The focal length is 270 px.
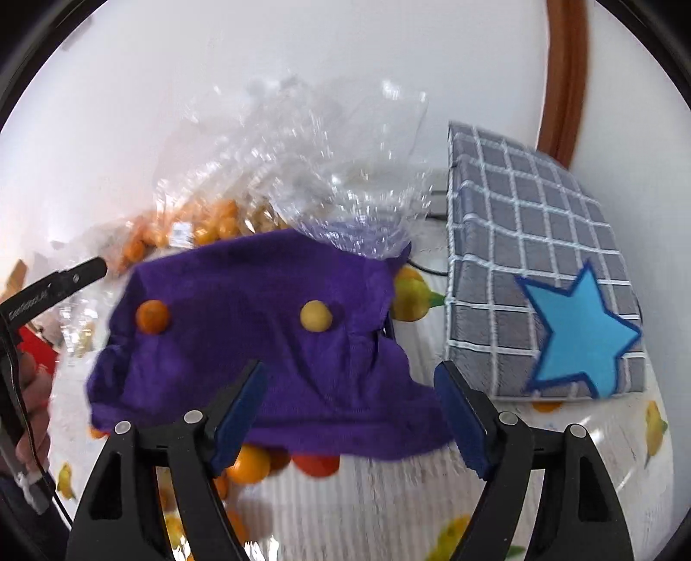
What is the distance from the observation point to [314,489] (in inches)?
6.31

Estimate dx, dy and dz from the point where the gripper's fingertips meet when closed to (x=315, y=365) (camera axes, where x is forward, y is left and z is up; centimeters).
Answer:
(8.7, 3.0, -2.3)

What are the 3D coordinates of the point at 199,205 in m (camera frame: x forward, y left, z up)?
(0.336, 0.226, 0.133)

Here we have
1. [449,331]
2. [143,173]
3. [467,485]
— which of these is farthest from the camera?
[143,173]

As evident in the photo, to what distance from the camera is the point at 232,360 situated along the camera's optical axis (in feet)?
0.74

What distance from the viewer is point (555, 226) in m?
0.23

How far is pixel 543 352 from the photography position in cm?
17.5

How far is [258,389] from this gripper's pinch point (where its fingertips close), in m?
0.05

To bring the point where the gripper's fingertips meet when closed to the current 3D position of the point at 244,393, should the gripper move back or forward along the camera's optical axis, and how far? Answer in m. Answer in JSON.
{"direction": "back", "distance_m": 0.046}

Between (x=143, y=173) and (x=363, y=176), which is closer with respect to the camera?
(x=363, y=176)

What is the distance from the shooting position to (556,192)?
9.37 inches

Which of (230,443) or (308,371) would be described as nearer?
(230,443)

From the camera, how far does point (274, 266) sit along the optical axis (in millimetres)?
285

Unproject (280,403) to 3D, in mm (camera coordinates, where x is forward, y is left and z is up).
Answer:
(198, 57, -89)

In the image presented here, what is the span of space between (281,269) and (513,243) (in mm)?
248

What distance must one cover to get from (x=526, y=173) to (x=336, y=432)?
1.108 ft

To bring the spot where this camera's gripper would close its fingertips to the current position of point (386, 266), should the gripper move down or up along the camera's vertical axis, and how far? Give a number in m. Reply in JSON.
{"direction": "up", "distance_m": 0.060}

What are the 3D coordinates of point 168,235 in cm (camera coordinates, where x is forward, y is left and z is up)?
(33.7, 28.3, 9.1)

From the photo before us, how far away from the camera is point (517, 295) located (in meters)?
0.21

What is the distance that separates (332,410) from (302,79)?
1.336ft

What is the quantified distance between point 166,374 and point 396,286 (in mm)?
260

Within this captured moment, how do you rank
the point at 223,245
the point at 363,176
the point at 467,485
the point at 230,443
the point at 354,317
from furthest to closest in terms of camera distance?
the point at 223,245
the point at 363,176
the point at 354,317
the point at 467,485
the point at 230,443

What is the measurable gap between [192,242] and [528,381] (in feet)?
1.37

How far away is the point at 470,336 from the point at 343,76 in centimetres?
37.4

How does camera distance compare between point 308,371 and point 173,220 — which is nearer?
point 308,371

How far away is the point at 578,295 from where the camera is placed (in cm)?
19.4

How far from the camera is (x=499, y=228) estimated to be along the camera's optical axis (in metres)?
0.23
